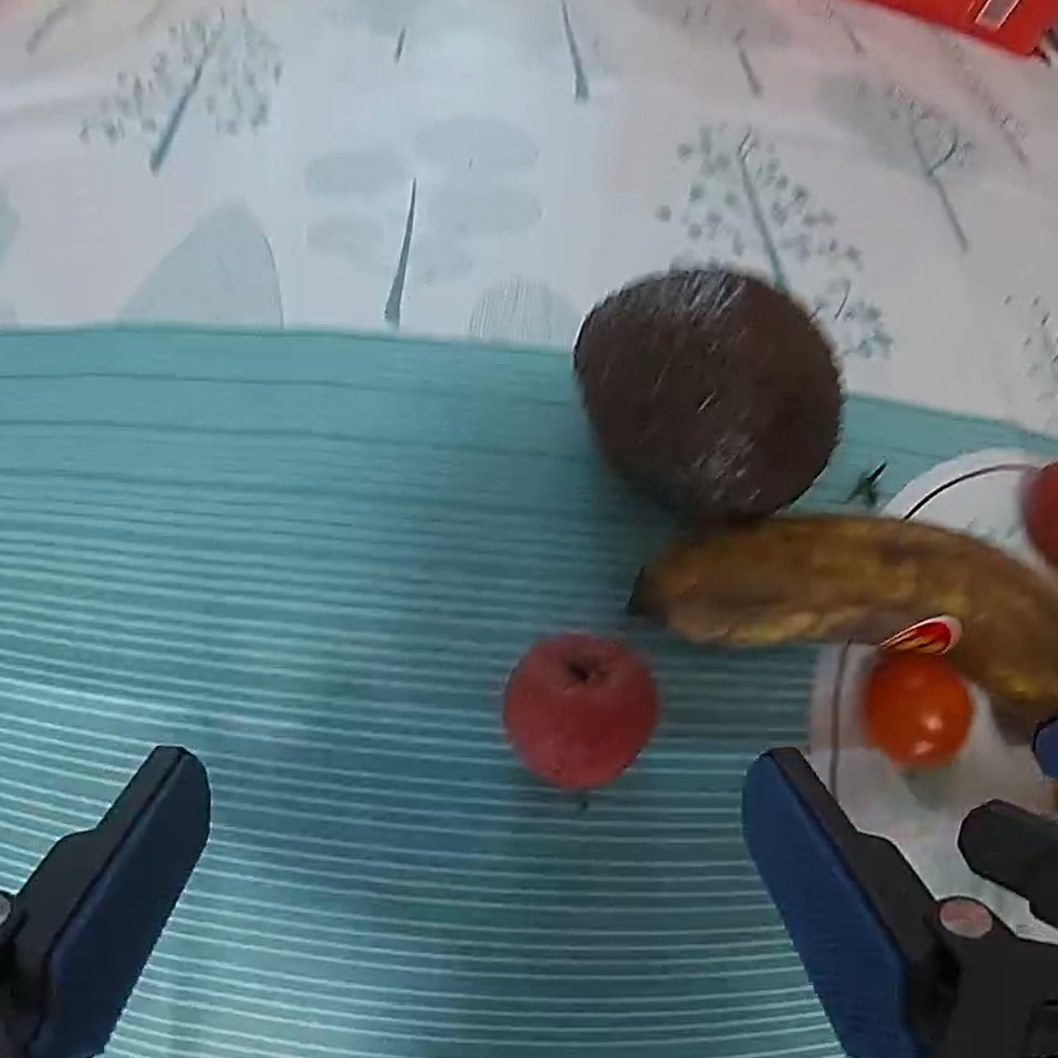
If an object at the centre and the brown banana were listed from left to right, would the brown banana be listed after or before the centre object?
after
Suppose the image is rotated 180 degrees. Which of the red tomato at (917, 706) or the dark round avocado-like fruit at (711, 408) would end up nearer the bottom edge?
the dark round avocado-like fruit
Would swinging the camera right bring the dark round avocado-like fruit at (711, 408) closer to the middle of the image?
yes
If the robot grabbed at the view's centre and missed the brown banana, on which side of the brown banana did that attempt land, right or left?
left
